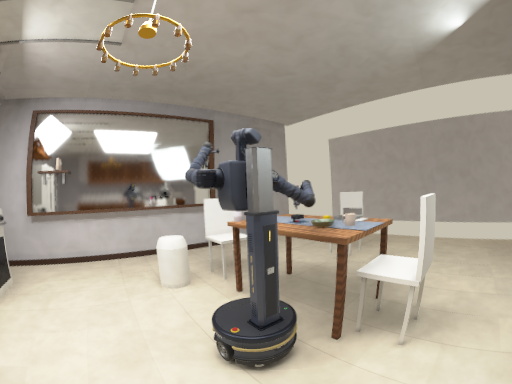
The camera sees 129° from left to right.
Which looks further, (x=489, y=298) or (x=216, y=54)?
(x=216, y=54)

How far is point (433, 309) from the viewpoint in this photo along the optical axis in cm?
128.3

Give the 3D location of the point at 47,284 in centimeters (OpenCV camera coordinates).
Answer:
(-255.4, 113.3, 178.4)

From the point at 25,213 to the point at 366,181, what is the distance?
8435mm

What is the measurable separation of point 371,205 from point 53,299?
7.636 metres

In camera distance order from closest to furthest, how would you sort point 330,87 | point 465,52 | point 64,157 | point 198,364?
point 198,364 < point 465,52 < point 64,157 < point 330,87

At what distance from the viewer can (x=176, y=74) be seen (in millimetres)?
2884

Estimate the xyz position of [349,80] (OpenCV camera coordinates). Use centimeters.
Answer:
(153.8, -183.4, 321.7)

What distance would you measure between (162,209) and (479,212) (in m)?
7.407

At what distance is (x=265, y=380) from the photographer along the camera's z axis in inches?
36.82

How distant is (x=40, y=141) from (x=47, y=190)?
2.648 ft

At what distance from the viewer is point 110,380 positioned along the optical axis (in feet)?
2.534

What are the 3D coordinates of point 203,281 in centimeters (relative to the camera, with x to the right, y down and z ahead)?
(-61.6, 105.1, 248.3)

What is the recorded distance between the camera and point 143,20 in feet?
5.340

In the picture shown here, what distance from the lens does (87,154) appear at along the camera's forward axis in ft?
9.671

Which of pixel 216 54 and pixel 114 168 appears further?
pixel 114 168

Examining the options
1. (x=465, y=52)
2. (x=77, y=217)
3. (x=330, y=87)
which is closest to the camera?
(x=465, y=52)

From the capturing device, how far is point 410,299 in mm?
1019

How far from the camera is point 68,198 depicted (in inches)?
107.94

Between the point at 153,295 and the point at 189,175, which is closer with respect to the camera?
the point at 189,175

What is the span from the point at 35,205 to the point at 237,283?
3.345 meters

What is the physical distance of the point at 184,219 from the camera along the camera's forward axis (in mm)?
4114

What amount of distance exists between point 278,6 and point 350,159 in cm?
617.2
